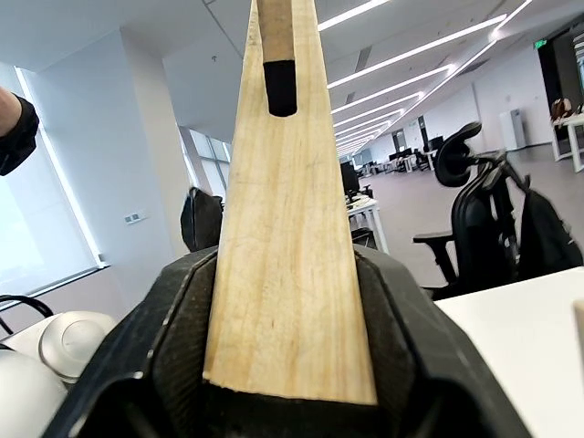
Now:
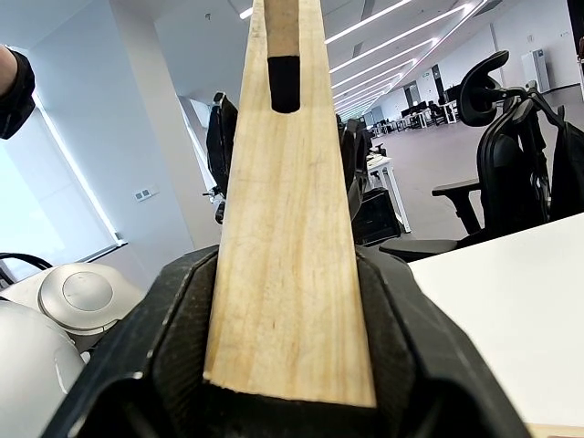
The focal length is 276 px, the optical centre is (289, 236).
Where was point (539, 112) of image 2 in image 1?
[508, 178]
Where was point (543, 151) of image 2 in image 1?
[511, 213]
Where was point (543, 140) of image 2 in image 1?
[511, 204]
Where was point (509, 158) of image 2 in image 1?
[479, 219]
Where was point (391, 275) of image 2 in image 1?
on the gripper
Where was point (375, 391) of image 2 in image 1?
on the gripper
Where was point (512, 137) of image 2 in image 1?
[482, 201]
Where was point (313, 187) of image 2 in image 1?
moved
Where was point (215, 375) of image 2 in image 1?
on the gripper
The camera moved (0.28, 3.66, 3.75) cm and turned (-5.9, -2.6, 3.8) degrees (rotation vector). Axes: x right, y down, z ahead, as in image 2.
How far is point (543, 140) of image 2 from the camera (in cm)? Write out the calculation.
Match in image 1: (511, 204)
Lens distortion: small
Corrected for the turn = (511, 204) rotated by (5.9, 2.6, -3.8) degrees = (534, 157)
Parallax in y = 157 − 140 = 17 px
Pixels from centre = 157 − 236 = -79 px
Depth = (focal length × move down − pixels from centre × move ahead) / parallax = (276 × 3.66 − (-79) × 3.75) / 17 = (1010.16 − (-296.25)) / 17 = 1306.41 / 17 = 76.8 cm
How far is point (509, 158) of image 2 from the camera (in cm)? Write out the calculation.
Match in image 1: (479, 219)
Lens distortion: small
Corrected for the turn = (479, 219) rotated by (5.9, 2.6, -3.8) degrees = (498, 175)
Parallax in y = 175 − 158 = 17 px
Pixels from centre = 175 − 236 = -61 px
Depth = (focal length × move down − pixels from centre × move ahead) / parallax = (276 × 3.66 − (-61) × 3.75) / 17 = (1010.16 − (-228.75)) / 17 = 1238.91 / 17 = 72.9 cm
